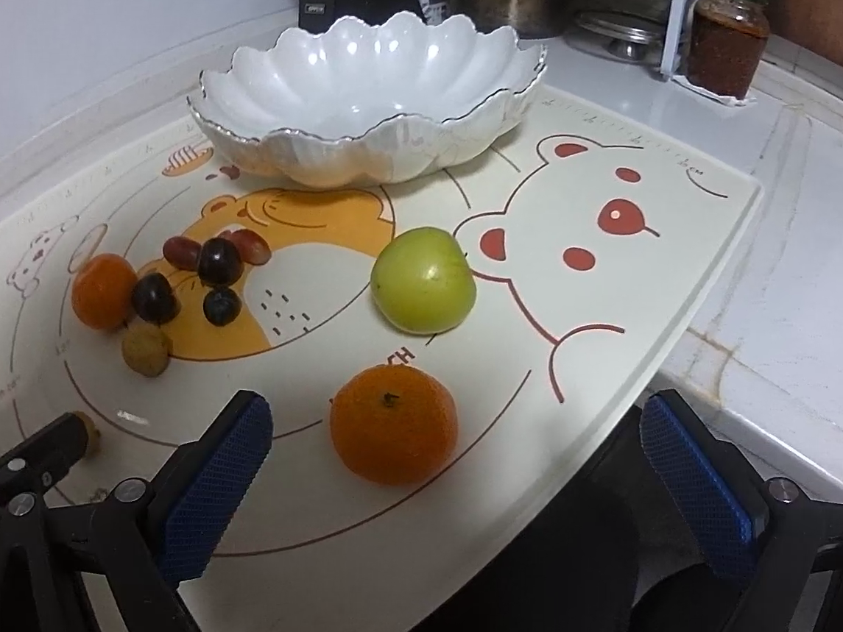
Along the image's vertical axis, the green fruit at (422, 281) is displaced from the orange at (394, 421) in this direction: up.
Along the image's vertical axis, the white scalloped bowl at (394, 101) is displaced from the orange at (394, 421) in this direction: up.
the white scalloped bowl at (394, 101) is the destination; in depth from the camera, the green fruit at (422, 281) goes farther
